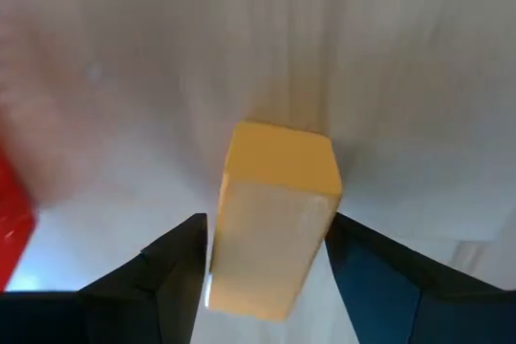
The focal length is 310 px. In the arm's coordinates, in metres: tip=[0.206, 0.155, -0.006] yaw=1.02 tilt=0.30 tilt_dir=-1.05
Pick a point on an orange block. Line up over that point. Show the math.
Orange block: at (274, 229)
Where the gripper would land: (270, 228)
Error right in the image ≈ 0.001 m
Error up in the image ≈ 0.019 m
Image right, in the arm's axes = (cos(yaw), sin(yaw)) = (cos(1.02), sin(1.02)) = (0.523, 0.852)
Image up, in the arm's axes = (-sin(yaw), cos(yaw)) = (-0.852, 0.523)
Move = error right * image right + error up * image up = 0.001 * (0.523, 0.852) + 0.019 * (-0.852, 0.523) = (-0.016, 0.011) m
Target = tip + move = (0.206, 0.155) + (-0.016, 0.011) = (0.190, 0.166) m
Distance to move = sqrt((-0.016)^2 + 0.011^2) = 0.019 m
Lined up already (within 0.02 m)? 0.019 < 0.02, so yes
